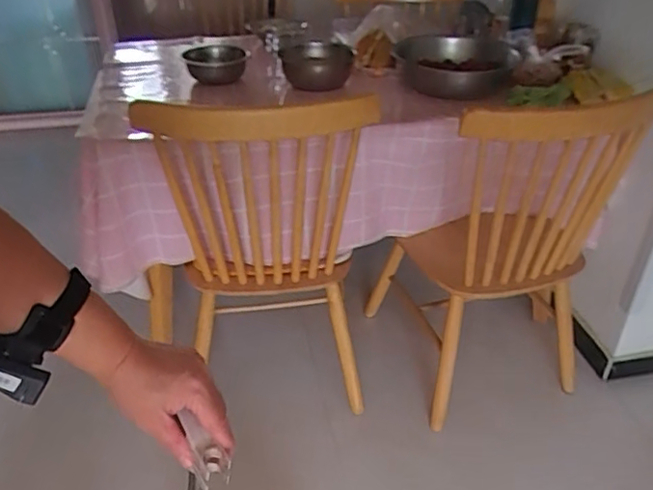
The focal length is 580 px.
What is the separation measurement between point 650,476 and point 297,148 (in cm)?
124.8

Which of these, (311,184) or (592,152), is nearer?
(592,152)

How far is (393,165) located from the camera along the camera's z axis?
1332 millimetres

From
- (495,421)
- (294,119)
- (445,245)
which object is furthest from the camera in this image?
(495,421)

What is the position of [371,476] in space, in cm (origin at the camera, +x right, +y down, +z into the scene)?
(10.9, 55.7, 138.3)

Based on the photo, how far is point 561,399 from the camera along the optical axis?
5.234 feet

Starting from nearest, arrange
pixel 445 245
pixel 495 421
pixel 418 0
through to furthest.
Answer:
1. pixel 445 245
2. pixel 495 421
3. pixel 418 0

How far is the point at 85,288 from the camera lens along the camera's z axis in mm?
500

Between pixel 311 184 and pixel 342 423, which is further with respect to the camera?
pixel 342 423

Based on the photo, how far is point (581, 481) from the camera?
4.884 ft

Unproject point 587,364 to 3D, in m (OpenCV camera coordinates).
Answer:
(0.729, 0.332, 1.599)

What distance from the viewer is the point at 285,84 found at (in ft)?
5.07

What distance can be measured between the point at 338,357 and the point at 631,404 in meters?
0.82

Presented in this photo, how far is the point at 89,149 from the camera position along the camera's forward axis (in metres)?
1.19

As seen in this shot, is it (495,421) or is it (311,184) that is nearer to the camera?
(311,184)

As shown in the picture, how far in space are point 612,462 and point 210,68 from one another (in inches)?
57.51

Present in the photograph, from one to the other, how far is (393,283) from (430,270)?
0.573 feet

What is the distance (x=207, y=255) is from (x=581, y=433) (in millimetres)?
1098

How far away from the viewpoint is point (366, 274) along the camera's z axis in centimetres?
172.7

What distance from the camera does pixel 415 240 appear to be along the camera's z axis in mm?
1489

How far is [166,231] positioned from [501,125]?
2.440 ft

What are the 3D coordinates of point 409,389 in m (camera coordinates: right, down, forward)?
(0.229, 0.398, 1.589)

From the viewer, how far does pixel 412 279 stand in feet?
5.16
